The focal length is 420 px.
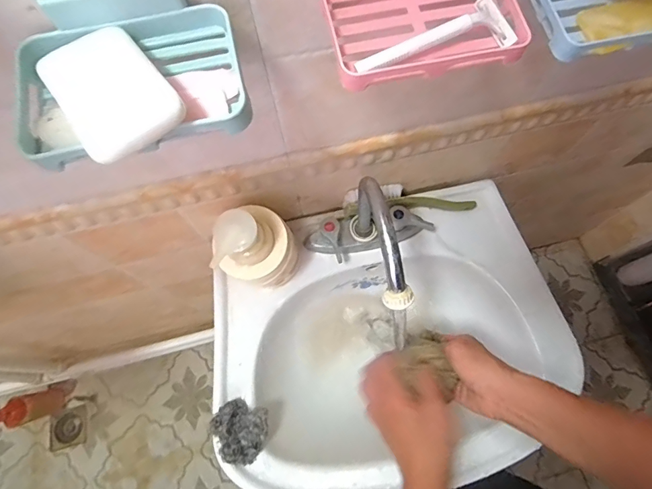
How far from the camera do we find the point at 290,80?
1.172 feet

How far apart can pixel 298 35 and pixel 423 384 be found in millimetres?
358

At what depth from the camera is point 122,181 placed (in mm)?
447

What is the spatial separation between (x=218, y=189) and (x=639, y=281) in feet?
4.061

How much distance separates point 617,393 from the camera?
3.867ft

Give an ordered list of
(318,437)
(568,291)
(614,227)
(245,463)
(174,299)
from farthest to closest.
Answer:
(568,291)
(614,227)
(174,299)
(318,437)
(245,463)

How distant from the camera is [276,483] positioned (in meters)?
0.539

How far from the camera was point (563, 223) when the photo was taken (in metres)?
1.104

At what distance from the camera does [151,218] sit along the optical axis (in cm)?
53.2

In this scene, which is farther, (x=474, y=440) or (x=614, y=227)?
(x=614, y=227)

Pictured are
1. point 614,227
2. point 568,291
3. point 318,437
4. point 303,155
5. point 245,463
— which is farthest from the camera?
point 568,291

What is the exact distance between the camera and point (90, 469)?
1.229m

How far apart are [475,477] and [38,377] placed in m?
1.052

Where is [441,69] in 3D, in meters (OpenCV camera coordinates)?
(0.072, -0.109, 0.247)

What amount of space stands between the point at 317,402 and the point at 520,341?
31.1cm

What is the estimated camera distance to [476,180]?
646mm

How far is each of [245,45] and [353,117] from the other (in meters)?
0.165

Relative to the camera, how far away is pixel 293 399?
64.6 cm

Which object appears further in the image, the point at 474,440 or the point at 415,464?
the point at 474,440

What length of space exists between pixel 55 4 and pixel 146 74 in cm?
7.6

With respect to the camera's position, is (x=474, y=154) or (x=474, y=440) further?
(x=474, y=154)

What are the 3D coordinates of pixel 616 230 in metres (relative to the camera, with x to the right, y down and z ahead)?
(0.837, -0.043, 1.162)

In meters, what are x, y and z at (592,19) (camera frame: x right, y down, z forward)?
(0.187, -0.158, 0.271)
